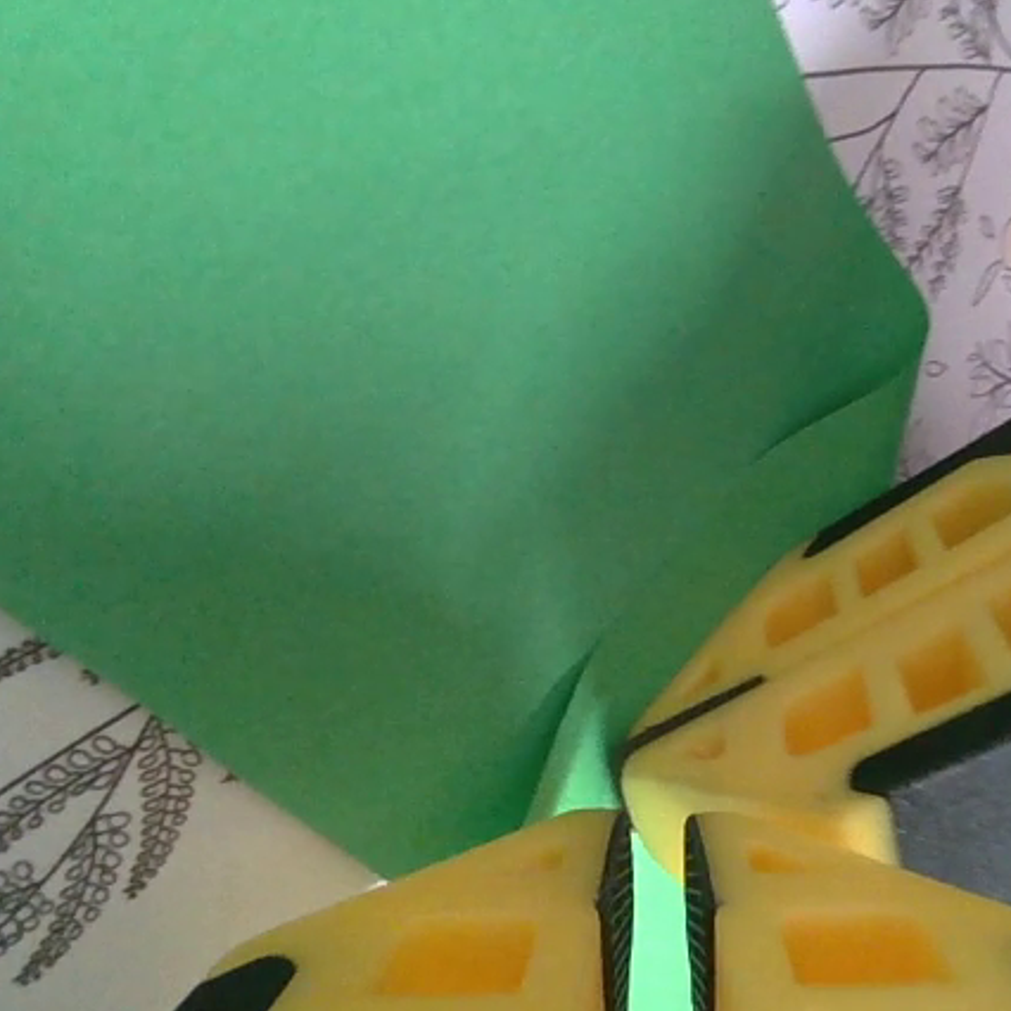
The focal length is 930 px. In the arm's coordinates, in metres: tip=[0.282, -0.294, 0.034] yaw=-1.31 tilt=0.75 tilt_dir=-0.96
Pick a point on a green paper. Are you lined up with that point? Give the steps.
Green paper: at (345, 297)
Spot straight below the gripper: (555, 786)
Error right in the picture ≈ -0.021 m
Error up in the picture ≈ 0.055 m
Picture right, in the arm's axes = (cos(yaw), sin(yaw)) = (cos(-1.31), sin(-1.31)) = (0.258, -0.966)
Picture up, in the arm's axes = (-sin(yaw), cos(yaw)) = (0.966, 0.258)
Move = error right × picture right + error up × picture up = -0.021 × (0.258, -0.966) + 0.055 × (0.966, 0.258) = (0.048, 0.034) m
New position = tip + move = (0.282, -0.294) + (0.048, 0.034) = (0.330, -0.260) m
Distance to move = √(0.048² + 0.034²) = 0.059 m
Lined up (within 0.02 m)? 0.059 ≥ 0.02, so no
